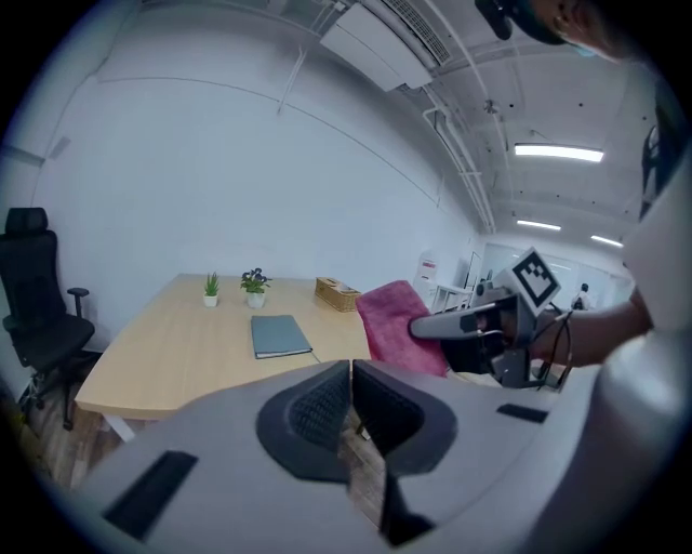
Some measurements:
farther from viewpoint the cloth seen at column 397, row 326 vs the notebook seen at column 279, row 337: the notebook
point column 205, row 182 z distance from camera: 80.0 cm
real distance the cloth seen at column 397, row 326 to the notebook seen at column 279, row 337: 38.0 cm
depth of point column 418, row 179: 201.3 cm
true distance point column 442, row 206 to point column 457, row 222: 85.5 cm
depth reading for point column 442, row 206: 250.8 cm
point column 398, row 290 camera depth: 20.3 cm
